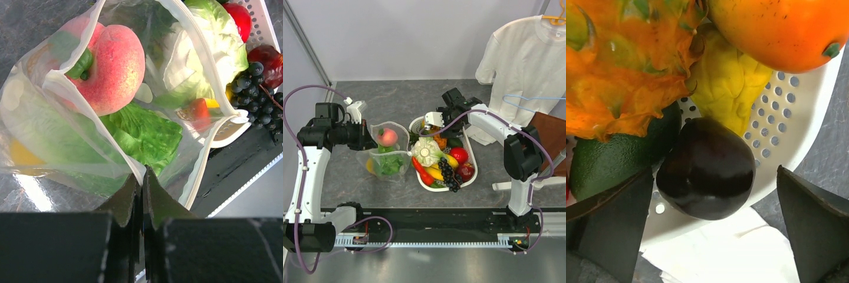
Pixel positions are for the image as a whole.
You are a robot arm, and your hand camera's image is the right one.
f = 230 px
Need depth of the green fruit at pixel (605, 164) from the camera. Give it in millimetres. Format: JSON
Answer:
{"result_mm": 144}
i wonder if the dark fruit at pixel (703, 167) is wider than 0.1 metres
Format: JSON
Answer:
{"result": false}
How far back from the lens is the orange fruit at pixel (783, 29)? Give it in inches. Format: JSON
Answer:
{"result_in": 3.3}
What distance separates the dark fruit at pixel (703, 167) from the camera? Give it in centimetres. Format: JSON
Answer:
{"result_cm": 12.9}
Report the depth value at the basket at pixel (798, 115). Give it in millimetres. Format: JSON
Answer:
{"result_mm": 155}
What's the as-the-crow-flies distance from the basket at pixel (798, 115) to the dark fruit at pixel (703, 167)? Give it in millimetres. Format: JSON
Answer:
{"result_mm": 75}
